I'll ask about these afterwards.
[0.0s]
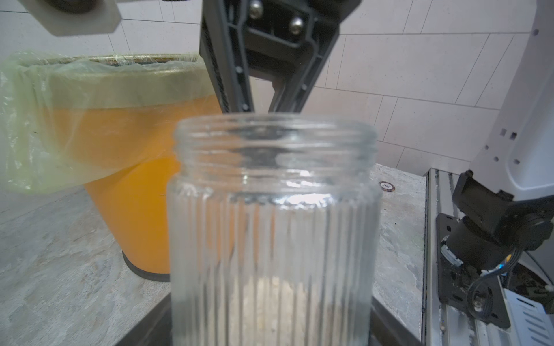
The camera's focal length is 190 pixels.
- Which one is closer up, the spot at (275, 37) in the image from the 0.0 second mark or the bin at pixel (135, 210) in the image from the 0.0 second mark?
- The spot at (275, 37) in the image from the 0.0 second mark
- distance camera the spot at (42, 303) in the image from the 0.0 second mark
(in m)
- 0.269 m
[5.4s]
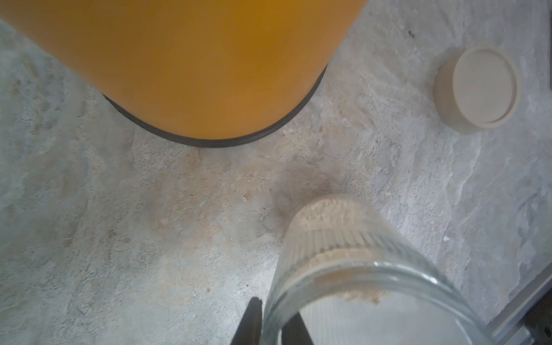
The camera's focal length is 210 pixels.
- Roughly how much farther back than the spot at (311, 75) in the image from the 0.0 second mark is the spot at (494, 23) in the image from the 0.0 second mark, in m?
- 0.288 m
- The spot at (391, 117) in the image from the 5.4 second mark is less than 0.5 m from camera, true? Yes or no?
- Yes
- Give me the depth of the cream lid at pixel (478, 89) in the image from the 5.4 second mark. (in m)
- 0.217 m
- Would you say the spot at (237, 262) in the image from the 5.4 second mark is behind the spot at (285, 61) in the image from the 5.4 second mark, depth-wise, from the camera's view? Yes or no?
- Yes
